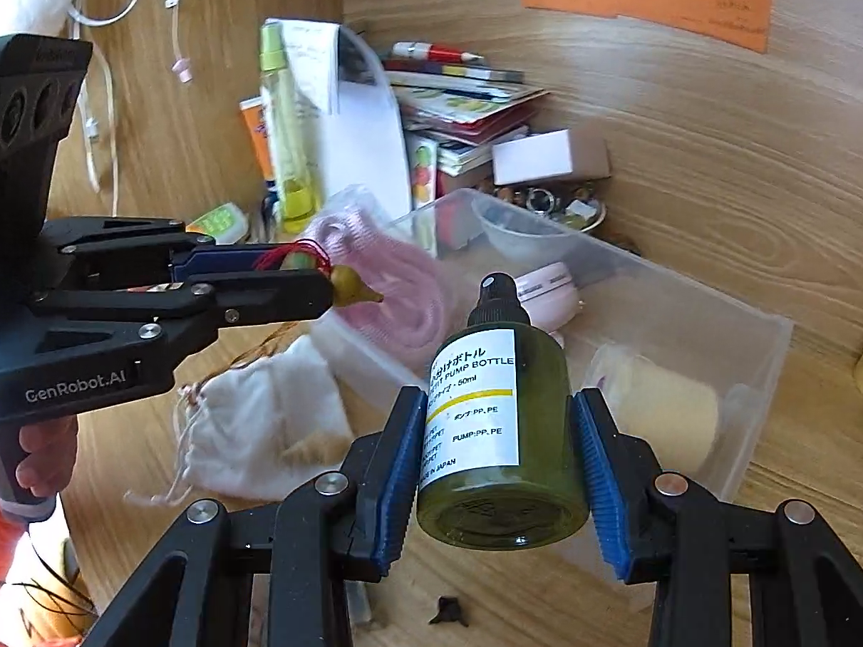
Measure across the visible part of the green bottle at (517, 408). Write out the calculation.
Physical size ≈ 3.5 cm
Edges: (426, 423), (569, 401)
Size in pixels = √((569 - 426)² + (423 - 401)²) = 145 px
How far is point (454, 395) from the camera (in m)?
0.103
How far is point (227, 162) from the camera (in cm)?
41.3
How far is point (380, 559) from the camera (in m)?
0.064
